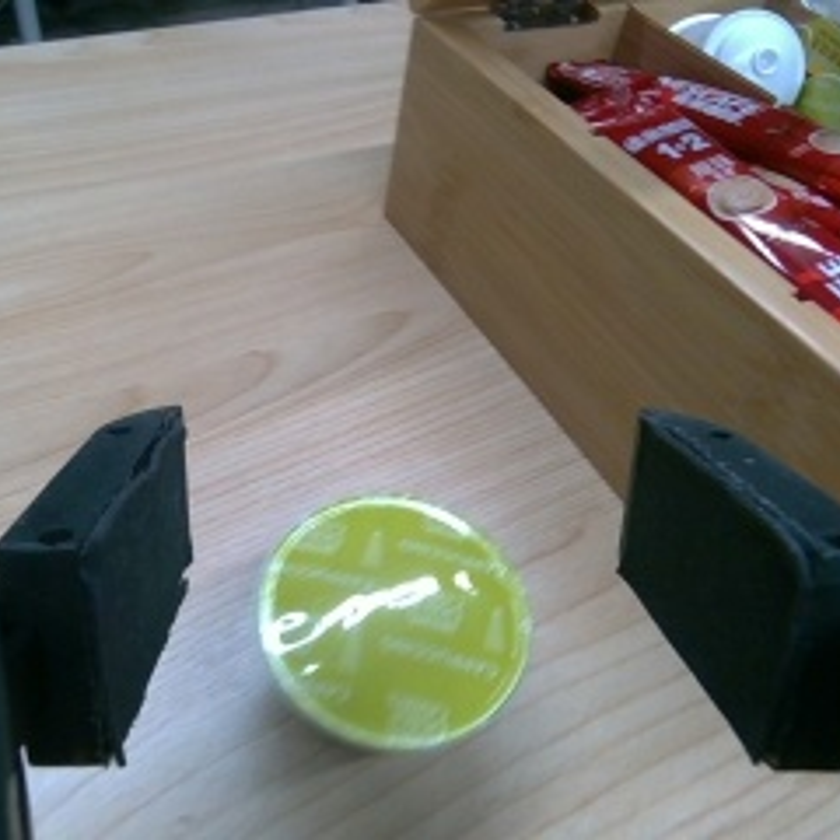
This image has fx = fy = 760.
80 mm wide hole, the green capsule pass or not Answer: Yes.
Please tell me the depth of the green capsule as seen from the camera. Tell me briefly. Answer: Approximately 143 mm.
